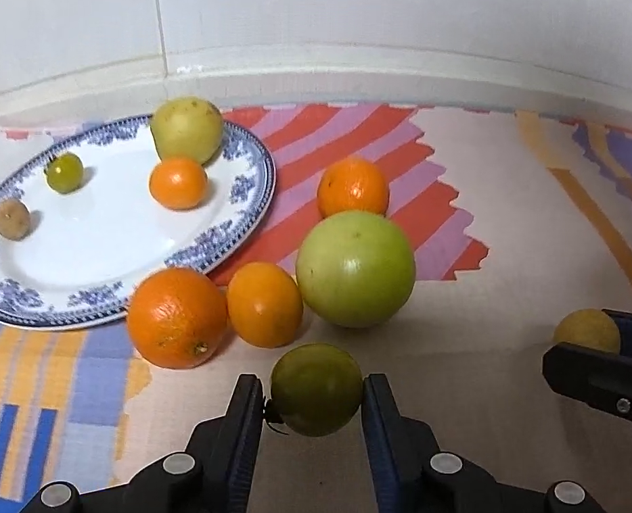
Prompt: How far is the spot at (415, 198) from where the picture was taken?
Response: roughly 25.7 centimeters

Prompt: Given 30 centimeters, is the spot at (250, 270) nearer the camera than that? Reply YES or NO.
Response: YES

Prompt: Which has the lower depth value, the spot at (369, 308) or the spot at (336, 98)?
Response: the spot at (369, 308)

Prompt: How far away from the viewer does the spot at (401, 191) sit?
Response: roughly 26.1 centimeters

